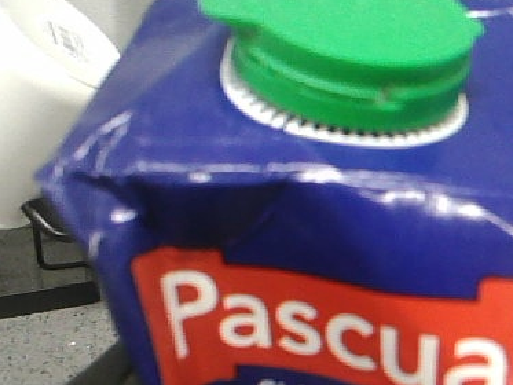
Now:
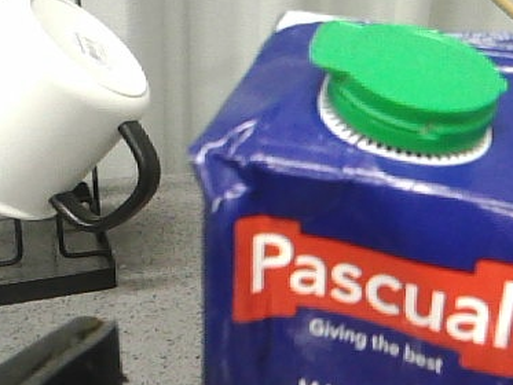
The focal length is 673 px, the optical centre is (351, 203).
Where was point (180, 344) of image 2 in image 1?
hidden
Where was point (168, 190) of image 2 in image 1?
hidden
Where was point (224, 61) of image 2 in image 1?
hidden
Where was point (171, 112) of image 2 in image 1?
hidden
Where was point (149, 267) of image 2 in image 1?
hidden
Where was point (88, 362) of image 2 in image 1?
on the gripper
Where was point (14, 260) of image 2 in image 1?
out of view
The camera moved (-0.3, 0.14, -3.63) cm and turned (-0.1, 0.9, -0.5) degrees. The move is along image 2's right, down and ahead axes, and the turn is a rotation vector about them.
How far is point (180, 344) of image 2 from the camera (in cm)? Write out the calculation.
Same point in image 1: hidden, so can't triangulate
Depth ≈ 36.3 cm
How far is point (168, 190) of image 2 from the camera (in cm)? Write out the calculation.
Same point in image 1: hidden, so can't triangulate
Depth ≈ 53.8 cm
